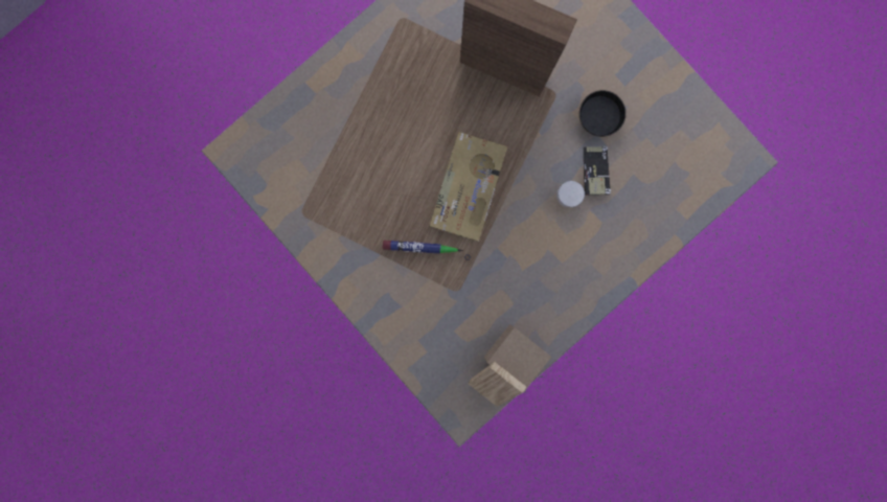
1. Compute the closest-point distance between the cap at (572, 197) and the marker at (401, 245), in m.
0.176
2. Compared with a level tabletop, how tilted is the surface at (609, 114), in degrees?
0
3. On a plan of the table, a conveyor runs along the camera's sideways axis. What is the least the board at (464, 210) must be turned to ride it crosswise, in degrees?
17
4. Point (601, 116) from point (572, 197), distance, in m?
0.146
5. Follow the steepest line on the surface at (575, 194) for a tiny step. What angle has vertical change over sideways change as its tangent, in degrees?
0
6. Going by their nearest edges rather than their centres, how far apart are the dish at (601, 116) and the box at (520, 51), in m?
0.066
